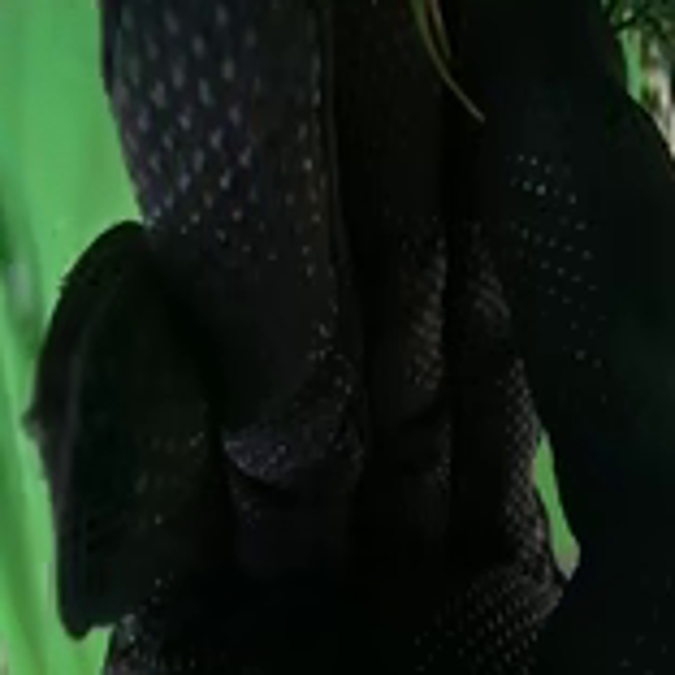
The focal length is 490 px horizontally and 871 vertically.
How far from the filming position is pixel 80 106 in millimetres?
1174

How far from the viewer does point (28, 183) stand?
46.92 inches

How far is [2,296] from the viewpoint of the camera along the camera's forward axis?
119.1 centimetres

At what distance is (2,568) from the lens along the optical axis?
129.5 cm

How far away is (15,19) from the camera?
1146mm

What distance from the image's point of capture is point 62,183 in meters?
1.196
